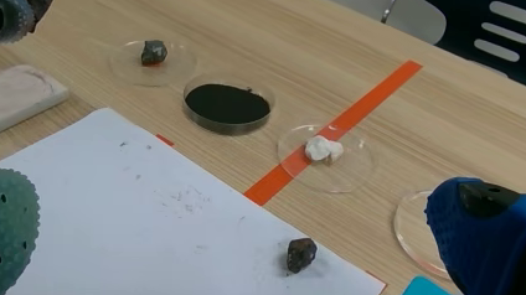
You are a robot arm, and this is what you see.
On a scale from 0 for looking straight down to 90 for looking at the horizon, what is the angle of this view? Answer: 49°
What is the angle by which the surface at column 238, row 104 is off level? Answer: 2°
